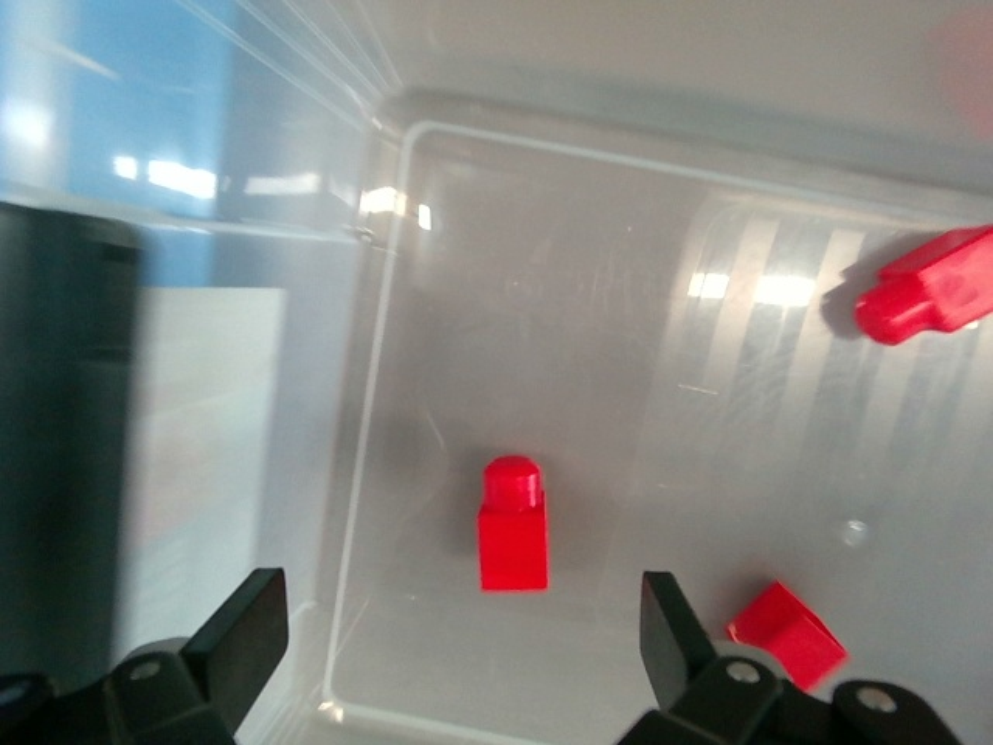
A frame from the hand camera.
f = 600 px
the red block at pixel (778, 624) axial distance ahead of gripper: 11.3 centimeters
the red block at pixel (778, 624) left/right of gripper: right
